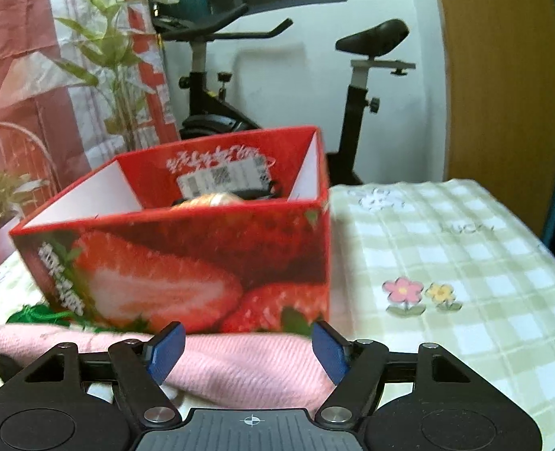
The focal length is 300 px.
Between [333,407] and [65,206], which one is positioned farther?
[65,206]

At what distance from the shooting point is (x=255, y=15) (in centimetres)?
108.8

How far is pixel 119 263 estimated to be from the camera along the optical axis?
0.21 m

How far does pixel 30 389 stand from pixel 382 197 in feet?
1.59

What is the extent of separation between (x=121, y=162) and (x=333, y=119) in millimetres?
996

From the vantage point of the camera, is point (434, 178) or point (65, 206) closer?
point (65, 206)

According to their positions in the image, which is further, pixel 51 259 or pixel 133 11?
pixel 133 11

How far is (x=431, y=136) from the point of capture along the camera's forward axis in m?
0.96

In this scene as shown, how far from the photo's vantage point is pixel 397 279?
0.950 feet

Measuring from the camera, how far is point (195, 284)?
207 mm

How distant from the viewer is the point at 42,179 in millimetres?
579

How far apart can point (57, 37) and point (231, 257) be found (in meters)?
0.84

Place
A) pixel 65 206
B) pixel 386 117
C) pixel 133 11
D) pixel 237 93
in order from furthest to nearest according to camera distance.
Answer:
pixel 237 93 → pixel 386 117 → pixel 133 11 → pixel 65 206

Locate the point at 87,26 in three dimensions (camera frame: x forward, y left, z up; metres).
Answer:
(0.602, 0.528, 0.608)

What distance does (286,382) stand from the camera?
0.17 meters

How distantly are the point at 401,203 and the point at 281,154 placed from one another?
0.20 meters

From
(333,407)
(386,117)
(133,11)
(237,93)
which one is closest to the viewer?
(333,407)

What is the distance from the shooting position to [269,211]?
0.564 feet

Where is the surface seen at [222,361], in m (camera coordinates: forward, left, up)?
(0.186, 0.036, -0.091)

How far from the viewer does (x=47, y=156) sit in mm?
585

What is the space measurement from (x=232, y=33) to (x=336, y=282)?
47.24 inches

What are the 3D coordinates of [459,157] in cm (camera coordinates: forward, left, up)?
(56.3, -40.2, 15.8)

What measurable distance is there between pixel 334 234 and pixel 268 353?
8.68 inches
